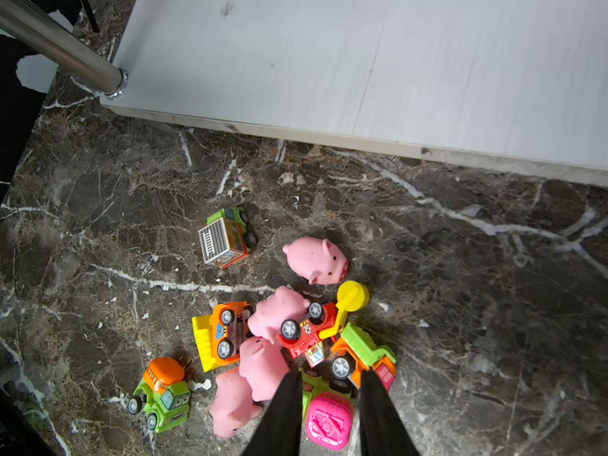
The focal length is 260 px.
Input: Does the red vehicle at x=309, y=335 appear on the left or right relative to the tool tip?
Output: Left.
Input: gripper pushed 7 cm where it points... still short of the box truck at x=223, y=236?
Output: Yes.
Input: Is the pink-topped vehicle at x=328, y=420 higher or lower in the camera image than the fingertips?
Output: Lower.
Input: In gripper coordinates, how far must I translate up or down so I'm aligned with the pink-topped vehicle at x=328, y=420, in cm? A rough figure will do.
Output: 8 cm down.
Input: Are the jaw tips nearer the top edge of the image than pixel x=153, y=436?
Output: Yes.
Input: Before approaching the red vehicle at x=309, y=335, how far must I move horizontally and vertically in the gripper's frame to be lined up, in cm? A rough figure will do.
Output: 1 cm to the left, 5 cm down.
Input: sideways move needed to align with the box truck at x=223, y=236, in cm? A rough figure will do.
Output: 8 cm to the left.
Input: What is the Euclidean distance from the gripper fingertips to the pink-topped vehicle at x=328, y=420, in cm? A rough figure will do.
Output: 8 cm.
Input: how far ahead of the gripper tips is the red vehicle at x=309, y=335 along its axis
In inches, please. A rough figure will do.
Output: 3 in.
